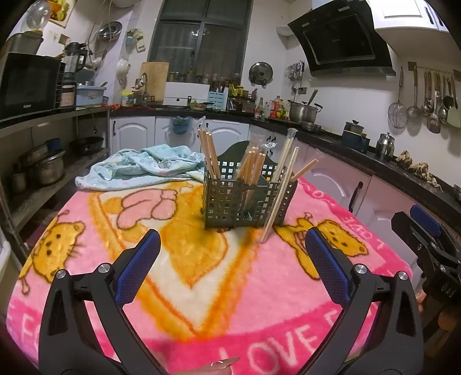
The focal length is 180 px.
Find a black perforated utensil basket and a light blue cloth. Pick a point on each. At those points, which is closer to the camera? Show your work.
Black perforated utensil basket: pixel (223, 196), depth ~ 31.6 cm
Light blue cloth: pixel (128, 168), depth ~ 46.5 cm
Comparison: 31.6 < 46.5
Closer to the camera: black perforated utensil basket
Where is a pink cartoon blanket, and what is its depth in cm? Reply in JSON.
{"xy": [218, 294], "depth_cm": 20.6}
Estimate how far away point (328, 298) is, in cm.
20.2
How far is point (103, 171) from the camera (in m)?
0.449
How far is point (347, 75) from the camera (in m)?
1.004
